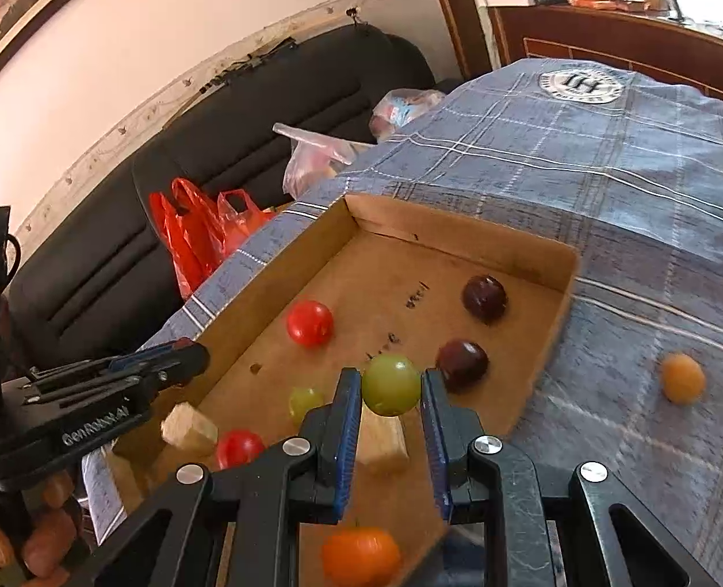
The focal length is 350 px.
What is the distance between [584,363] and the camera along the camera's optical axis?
0.169 m

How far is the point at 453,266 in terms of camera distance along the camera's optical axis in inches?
9.85

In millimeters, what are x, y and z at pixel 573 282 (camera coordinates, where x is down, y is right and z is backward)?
(-5, 113, -165)

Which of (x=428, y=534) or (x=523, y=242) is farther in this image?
(x=523, y=242)

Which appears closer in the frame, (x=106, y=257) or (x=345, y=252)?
(x=345, y=252)

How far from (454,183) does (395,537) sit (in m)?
0.289

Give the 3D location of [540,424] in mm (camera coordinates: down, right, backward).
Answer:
(69, 92, -159)

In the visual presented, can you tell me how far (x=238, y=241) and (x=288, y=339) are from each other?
0.585 meters

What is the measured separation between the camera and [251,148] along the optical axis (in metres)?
0.990

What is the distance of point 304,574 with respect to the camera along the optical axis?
0.146 m

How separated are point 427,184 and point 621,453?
0.257 m

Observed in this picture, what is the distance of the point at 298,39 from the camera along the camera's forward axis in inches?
40.50

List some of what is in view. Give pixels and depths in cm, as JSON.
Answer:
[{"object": "dark plum", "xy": [462, 364], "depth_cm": 17.7}, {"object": "green grape", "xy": [390, 384], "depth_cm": 11.4}]

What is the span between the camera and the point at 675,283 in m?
0.166

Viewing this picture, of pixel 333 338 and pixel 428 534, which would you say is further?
pixel 333 338

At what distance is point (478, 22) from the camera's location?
100.1 centimetres

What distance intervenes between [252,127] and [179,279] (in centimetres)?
50.5

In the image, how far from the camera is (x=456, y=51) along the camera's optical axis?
1100 mm
